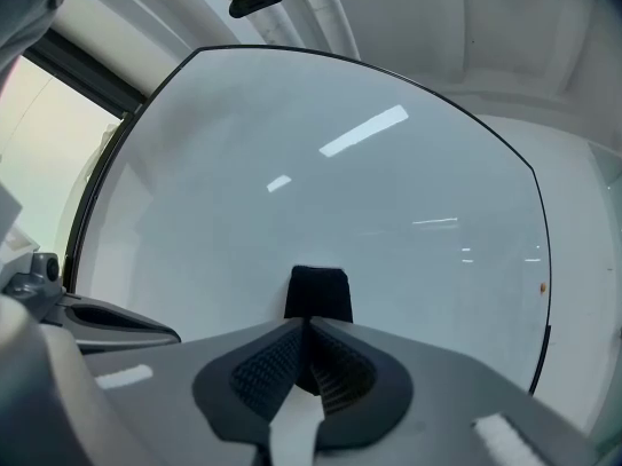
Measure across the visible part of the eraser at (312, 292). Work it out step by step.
True span ≈ 6.0 cm
Edge pixels: (288, 291), (350, 295)
Span in pixels = √((350 - 288)² + (295 - 291)²) = 62 px
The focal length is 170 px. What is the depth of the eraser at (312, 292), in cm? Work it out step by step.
Depth = focal length · true span / span in pixels = 170 · 6.0 / 62 = 16.5 cm
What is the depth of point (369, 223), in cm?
21.8
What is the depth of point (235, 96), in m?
0.251
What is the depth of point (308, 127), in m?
0.247
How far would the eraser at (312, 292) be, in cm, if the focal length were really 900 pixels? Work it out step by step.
Depth = focal length · true span / span in pixels = 900 · 6.0 / 62 = 87.1 cm
